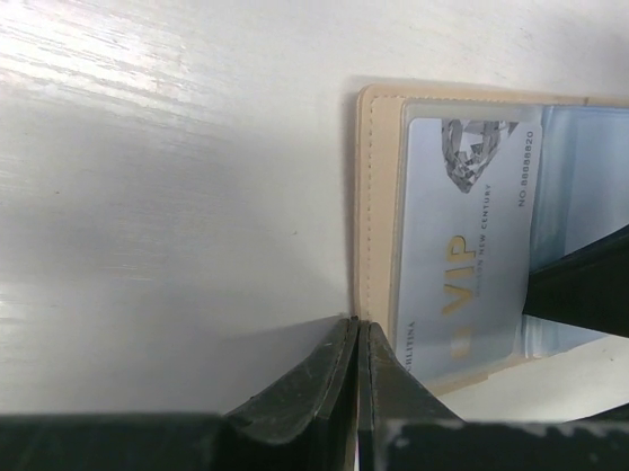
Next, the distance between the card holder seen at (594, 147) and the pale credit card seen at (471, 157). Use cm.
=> 6.7
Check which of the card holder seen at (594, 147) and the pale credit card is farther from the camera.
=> card holder
